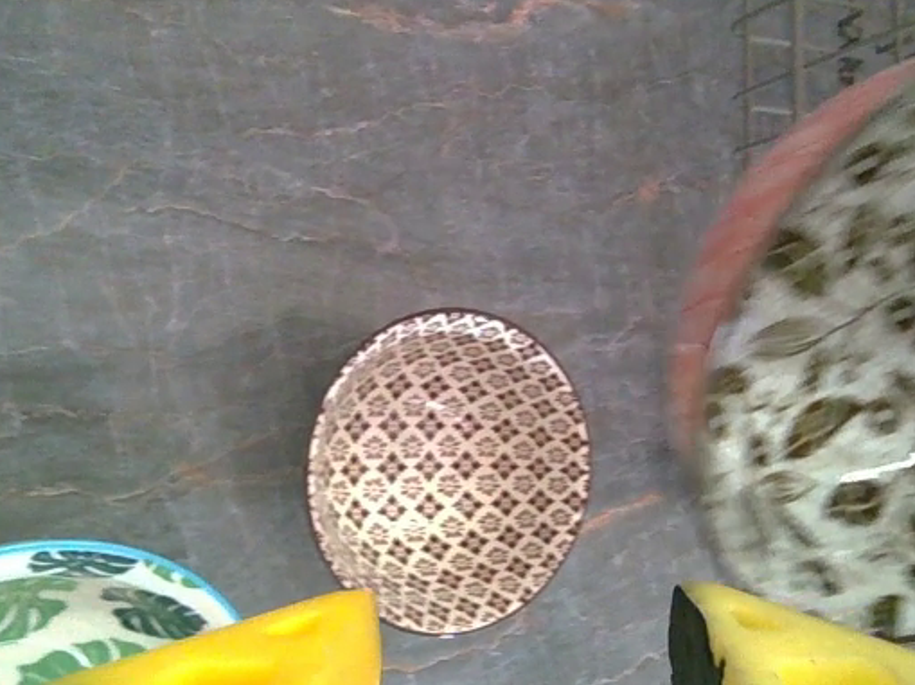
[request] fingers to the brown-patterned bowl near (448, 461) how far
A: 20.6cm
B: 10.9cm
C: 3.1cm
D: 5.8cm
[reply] A
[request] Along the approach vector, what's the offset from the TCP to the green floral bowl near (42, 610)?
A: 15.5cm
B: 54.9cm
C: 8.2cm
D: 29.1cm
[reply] C
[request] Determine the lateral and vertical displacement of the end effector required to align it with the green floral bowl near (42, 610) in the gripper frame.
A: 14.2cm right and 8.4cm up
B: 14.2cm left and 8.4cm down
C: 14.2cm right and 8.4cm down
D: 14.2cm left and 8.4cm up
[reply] B
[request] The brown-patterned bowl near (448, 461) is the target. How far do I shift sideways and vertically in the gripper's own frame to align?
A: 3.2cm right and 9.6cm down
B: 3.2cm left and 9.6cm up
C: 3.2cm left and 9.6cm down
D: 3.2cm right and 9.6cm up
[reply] C
